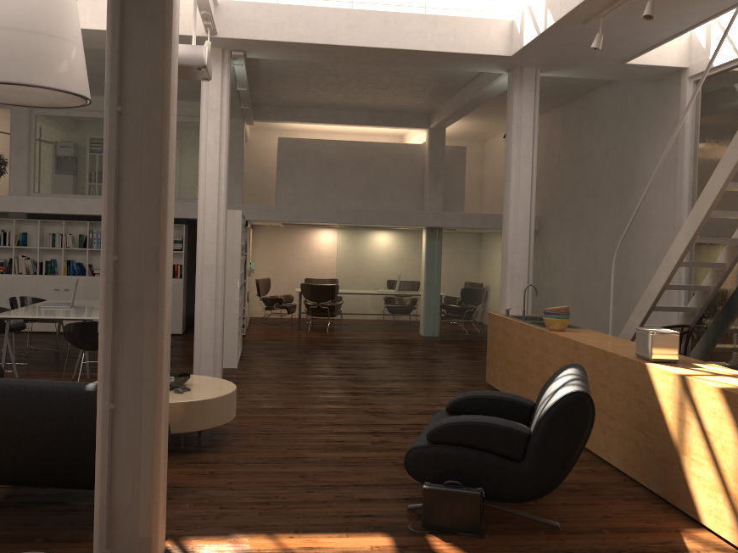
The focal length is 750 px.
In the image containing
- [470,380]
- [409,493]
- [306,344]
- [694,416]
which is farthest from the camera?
[306,344]

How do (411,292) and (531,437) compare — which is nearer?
(531,437)

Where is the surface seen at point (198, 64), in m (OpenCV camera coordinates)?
(-1.77, -2.21, 7.77)

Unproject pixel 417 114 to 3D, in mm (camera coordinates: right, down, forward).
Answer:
(1160, -3868, 17829)

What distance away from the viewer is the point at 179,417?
7.53 metres

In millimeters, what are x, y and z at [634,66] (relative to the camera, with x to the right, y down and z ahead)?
(3991, -3162, 11288)

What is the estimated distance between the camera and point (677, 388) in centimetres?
655

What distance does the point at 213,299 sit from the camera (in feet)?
36.4

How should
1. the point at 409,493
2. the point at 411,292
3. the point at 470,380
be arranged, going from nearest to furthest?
the point at 409,493 < the point at 470,380 < the point at 411,292

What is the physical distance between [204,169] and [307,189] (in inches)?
282

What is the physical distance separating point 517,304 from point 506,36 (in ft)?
13.1

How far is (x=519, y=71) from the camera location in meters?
11.6

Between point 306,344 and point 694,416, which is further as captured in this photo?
point 306,344

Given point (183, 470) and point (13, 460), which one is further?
point (183, 470)

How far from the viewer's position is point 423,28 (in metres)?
10.6

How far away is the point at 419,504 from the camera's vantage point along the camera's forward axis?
6266mm

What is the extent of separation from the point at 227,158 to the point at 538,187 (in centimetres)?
882

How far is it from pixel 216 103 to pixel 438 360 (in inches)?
256

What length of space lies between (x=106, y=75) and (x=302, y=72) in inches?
370

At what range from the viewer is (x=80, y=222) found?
16.8 meters

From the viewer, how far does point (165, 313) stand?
4.95 metres

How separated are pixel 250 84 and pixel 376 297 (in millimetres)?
5573

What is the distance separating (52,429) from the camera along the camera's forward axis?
5.41m
